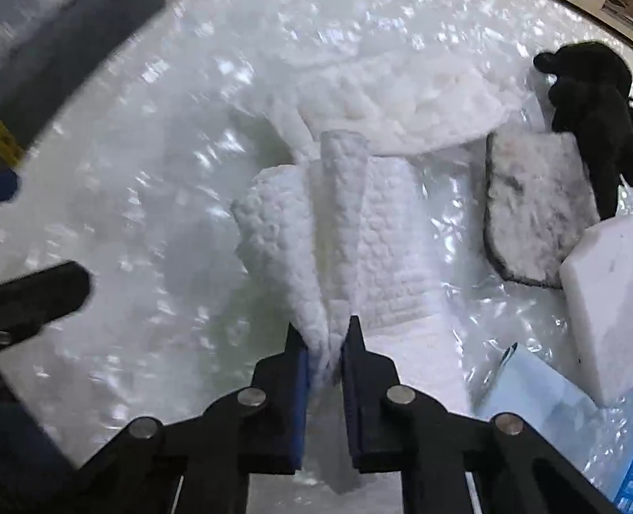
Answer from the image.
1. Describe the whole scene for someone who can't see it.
A black two-fingered gripper reaches in from the bottom and holds a folded white textured cloth over a surface covered in shiny, clear plastic. Another crumpled white piece lies just beyond it. On the right are a black object, a stained grey and white block, a clean white block and something pale blue.
2. Which is nearest the camera out of the white quilted cloth at (413, 105) and the white textured cloth at (372, 243)? Use a full sentence.
Of the white quilted cloth at (413, 105) and the white textured cloth at (372, 243), nearest the camera position is the white textured cloth.
3. What's the as-the-crow-flies distance from the white quilted cloth at (413, 105) to the black plush toy at (597, 105)? Use a full sentence.
The distance from the white quilted cloth at (413, 105) to the black plush toy at (597, 105) is 12.0 cm.
4. How much distance separates the camera from the black plush toy at (597, 105)? Use a full sentence.
Relative to the camera, the black plush toy at (597, 105) sits at a depth of 14.7 cm.
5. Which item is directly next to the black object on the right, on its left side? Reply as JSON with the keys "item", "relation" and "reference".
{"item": "grey and white stained block", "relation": "next to", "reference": "black object"}
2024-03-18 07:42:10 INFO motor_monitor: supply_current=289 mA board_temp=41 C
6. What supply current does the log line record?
289 mA
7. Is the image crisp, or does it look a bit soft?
It looks a bit soft, with fine detail smeared in places.
8. If I drew a straight line from pixel (546, 318) to the white sponge block at (609, 300), how long would it be? Use a full sentence.
Pixel (546, 318) and the white sponge block at (609, 300) are 3.6 cm apart.
